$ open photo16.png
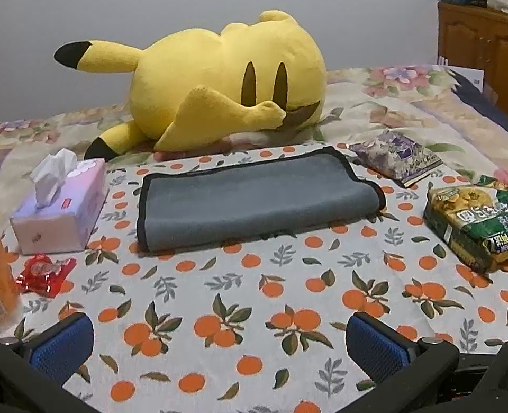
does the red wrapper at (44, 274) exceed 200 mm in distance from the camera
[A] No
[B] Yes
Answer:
B
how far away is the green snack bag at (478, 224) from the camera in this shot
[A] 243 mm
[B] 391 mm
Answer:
B
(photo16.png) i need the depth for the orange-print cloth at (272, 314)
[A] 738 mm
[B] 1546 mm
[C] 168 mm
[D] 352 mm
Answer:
D
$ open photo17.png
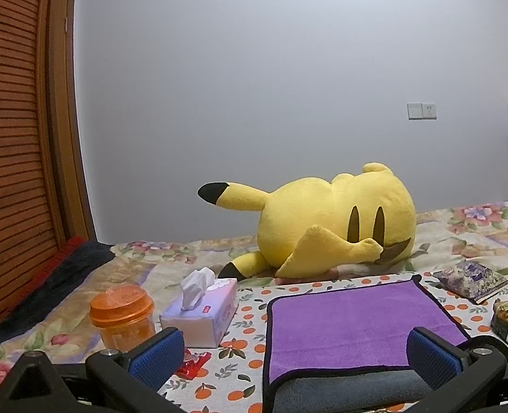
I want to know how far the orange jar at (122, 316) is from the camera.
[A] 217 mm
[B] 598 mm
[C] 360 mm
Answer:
C
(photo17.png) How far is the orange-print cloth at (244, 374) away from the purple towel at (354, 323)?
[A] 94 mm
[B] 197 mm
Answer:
B
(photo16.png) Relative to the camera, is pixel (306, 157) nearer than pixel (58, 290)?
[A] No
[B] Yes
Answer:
A
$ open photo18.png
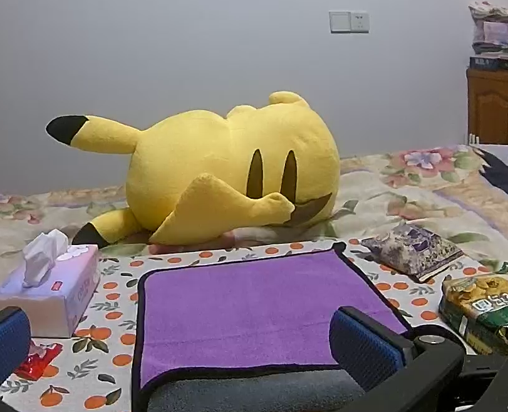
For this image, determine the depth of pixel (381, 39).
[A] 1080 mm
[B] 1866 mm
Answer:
B
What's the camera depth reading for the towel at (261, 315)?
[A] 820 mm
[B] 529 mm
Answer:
B
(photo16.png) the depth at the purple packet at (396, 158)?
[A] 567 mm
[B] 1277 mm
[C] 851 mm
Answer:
A
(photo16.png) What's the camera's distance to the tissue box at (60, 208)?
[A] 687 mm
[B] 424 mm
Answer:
B
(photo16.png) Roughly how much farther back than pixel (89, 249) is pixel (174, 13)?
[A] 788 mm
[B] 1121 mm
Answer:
B
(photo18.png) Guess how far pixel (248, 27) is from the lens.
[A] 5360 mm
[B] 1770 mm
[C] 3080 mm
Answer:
B
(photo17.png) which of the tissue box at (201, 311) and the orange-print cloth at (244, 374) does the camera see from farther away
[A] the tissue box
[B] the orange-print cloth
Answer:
A
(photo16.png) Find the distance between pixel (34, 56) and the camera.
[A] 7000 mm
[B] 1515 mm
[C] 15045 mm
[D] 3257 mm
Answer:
B
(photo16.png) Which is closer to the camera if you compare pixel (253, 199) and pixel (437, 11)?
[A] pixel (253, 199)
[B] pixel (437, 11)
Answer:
A
